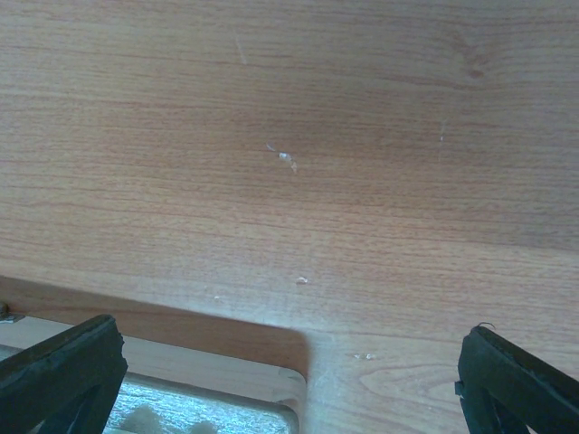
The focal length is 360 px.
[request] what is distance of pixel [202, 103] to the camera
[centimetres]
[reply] Approximately 13.1 cm
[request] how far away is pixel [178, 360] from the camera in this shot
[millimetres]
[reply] Approximately 141 mm
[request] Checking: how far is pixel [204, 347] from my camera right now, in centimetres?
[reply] Approximately 14.9 cm
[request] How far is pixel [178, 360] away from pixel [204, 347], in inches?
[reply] Approximately 0.5 in
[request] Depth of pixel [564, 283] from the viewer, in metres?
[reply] Approximately 0.122 m
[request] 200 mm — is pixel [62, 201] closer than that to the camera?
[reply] Yes
